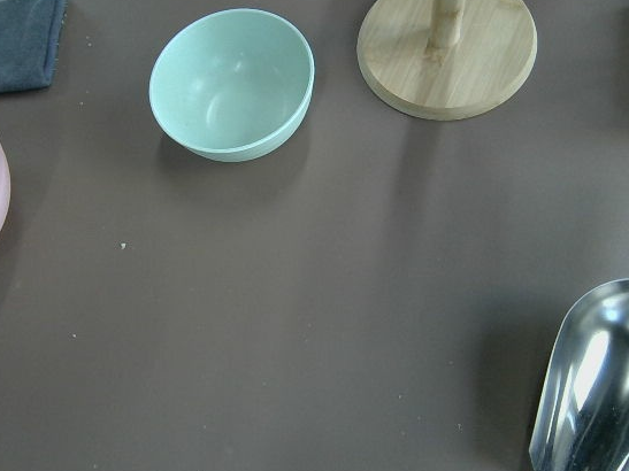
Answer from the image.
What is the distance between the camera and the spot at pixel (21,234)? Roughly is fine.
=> The camera is 46 cm from the spot at pixel (21,234).
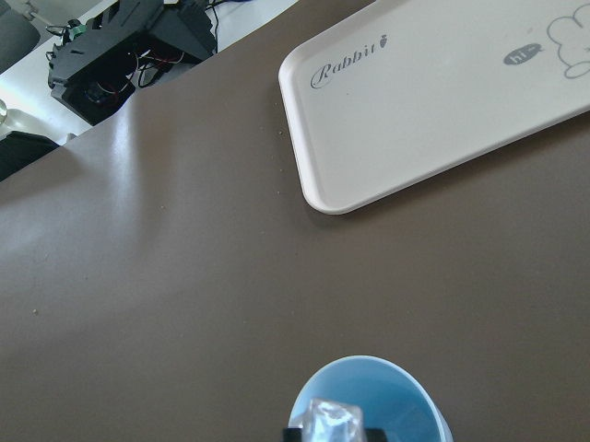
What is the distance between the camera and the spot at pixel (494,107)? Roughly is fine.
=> The camera is 33 cm from the spot at pixel (494,107).
